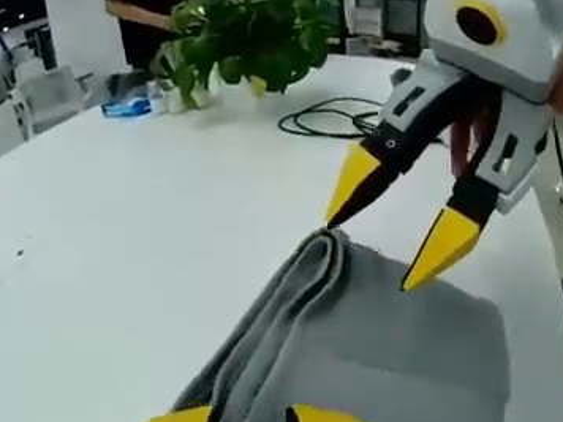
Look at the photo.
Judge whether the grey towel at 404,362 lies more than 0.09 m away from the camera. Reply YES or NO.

YES

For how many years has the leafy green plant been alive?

The age of the plant cannot be determined from this photo.

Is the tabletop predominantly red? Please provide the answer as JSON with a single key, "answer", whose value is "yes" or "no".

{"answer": "no"}

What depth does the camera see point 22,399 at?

~0.171 m

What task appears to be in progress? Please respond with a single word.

Folding

